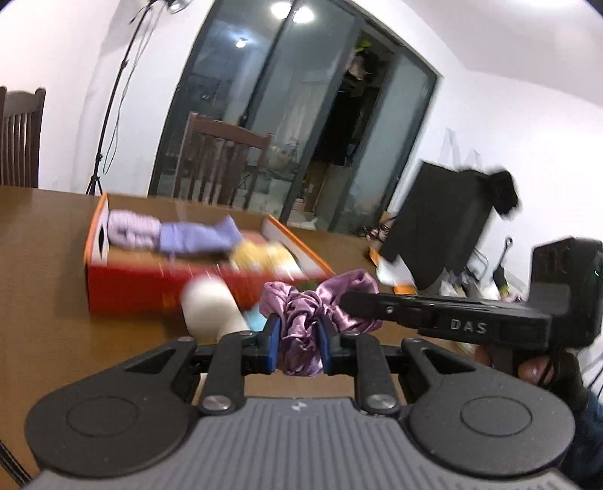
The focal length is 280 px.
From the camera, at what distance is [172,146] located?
5.674ft

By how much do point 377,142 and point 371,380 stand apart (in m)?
2.71

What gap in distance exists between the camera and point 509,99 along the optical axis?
2009 mm

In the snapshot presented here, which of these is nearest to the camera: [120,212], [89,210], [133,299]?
[133,299]

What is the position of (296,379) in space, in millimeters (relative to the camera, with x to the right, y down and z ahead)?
(-5, 137, 284)

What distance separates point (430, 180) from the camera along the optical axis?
0.70m

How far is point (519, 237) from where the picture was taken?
2004mm

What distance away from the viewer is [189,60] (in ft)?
4.69

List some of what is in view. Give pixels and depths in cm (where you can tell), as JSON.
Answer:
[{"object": "brown table", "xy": [38, 320]}, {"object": "purple satin scrunchie", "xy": [302, 320], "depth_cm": 14.7}, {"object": "black monitor", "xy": [441, 222], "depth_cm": 64.7}, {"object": "lilac towel roll", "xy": [130, 234], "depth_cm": 37.5}, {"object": "yellow plush", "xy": [264, 256], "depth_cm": 42.6}, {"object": "purple cloth", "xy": [196, 238], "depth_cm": 42.5}]

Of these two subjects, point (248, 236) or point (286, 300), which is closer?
point (286, 300)

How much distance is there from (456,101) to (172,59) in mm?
2924

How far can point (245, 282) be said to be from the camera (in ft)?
1.07

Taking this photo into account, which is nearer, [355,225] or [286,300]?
[286,300]

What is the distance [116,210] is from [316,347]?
41.7cm

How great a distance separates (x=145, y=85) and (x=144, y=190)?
0.71 m

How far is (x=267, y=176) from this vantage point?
7.270 ft

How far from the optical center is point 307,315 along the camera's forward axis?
15.1cm

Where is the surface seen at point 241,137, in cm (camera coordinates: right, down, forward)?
(-26.3, -50.9, 116.9)
